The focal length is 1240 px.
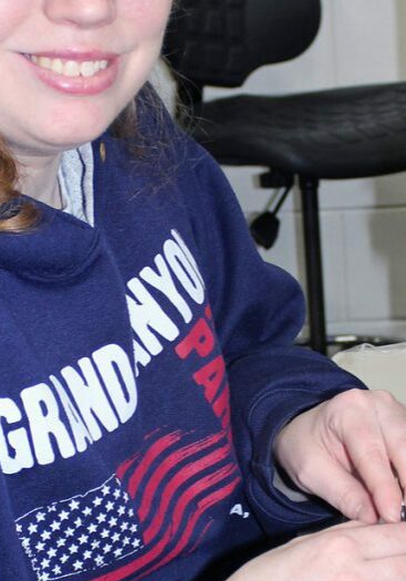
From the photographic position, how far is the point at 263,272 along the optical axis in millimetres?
1239

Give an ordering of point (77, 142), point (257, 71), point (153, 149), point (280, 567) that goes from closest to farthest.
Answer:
point (280, 567), point (77, 142), point (153, 149), point (257, 71)

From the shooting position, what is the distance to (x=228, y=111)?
2630mm

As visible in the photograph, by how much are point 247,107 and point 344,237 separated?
555 millimetres

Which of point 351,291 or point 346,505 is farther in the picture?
point 351,291

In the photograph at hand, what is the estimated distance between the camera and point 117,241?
1037 millimetres

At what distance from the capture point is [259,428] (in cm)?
108

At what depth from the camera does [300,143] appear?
7.87 feet

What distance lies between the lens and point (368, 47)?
9.67 ft

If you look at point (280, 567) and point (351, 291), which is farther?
point (351, 291)

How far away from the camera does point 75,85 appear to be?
88 centimetres

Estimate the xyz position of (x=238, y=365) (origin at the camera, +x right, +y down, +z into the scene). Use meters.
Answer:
(0.03, 0.07, 1.19)

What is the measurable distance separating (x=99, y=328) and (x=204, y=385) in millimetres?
175

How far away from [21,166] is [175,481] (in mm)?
283

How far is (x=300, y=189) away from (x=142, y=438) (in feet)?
5.19

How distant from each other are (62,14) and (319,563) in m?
0.40

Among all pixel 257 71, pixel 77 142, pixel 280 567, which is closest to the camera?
pixel 280 567

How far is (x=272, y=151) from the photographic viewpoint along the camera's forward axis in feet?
7.72

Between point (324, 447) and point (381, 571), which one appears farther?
point (324, 447)

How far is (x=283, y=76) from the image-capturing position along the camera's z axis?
2962 mm

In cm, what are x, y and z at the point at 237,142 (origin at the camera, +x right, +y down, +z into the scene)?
(7, -29, 237)

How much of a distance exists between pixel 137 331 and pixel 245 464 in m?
0.17

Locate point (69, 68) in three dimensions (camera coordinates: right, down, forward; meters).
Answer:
(-0.10, -0.16, 0.88)
